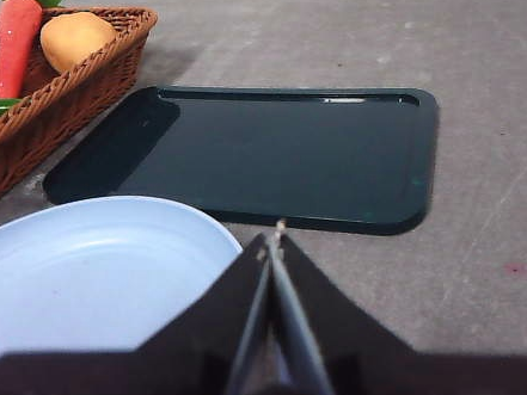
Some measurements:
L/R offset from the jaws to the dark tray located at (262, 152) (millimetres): left: 7
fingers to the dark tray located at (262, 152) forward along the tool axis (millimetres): 250
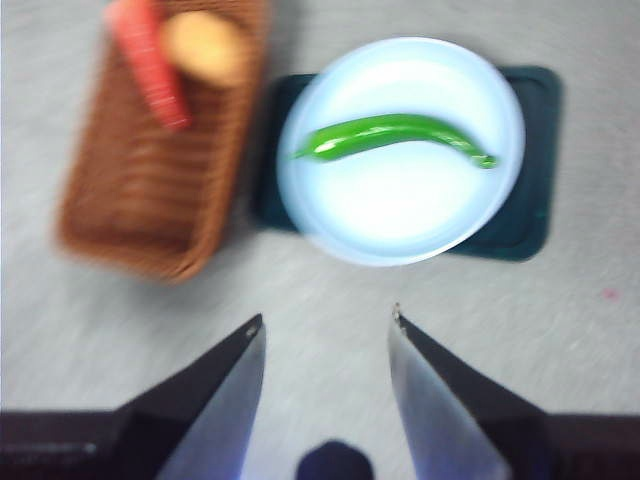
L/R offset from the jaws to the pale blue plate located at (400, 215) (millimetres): right: 62
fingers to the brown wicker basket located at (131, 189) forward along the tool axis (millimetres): 377
